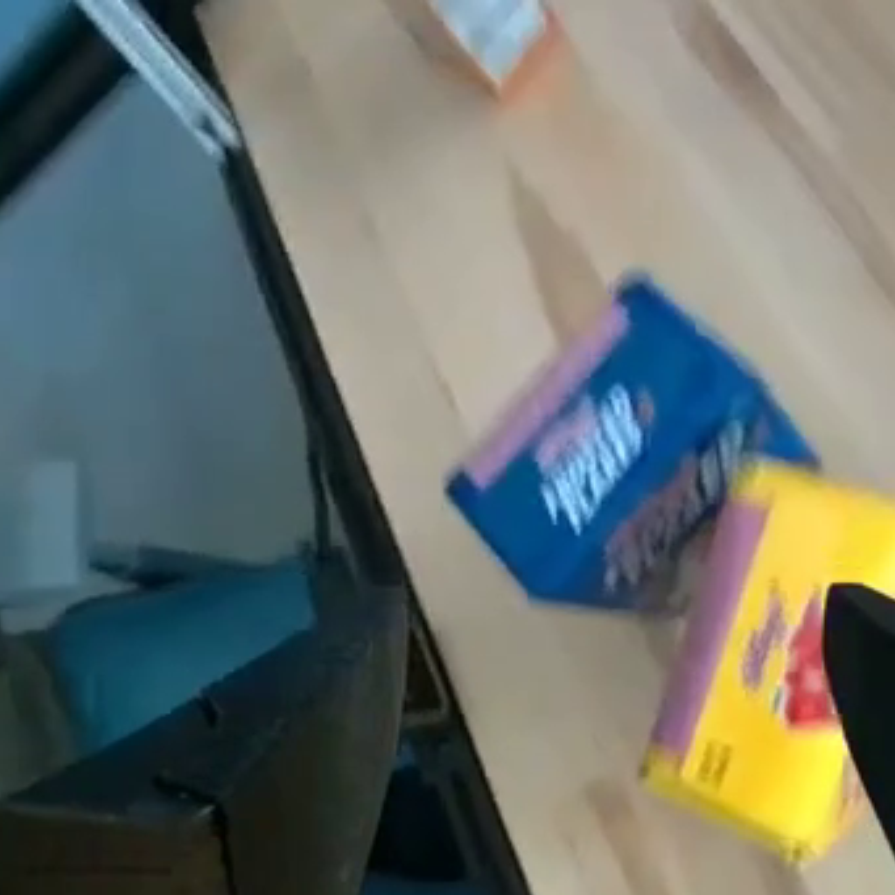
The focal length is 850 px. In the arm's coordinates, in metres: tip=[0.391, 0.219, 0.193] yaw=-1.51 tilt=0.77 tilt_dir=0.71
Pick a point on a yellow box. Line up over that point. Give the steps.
Yellow box: pixel (786, 654)
Going straight down, the gripper lands at: (772, 636)
Error right in the image ≈ 0.002 m
Error up in the image ≈ -0.003 m
Image right, in the arm's axes = (cos(yaw), sin(yaw)) = (cos(-1.51), sin(-1.51)) = (0.061, -0.998)
Image up, in the arm's axes = (-sin(yaw), cos(yaw)) = (0.998, 0.061)
Move = error right · image right + error up · image up = 0.002 · (0.061, -0.998) + (-0.003) · (0.998, 0.061) = (-0.003, -0.002) m
Target = tip + move = (0.391, 0.219) + (-0.003, -0.002) = (0.388, 0.217) m
Distance to move = √((-0.003)² + (-0.002)²) = 0.004 m
Lined up before moving (within 0.02 m)? 0.004 < 0.02, so yes
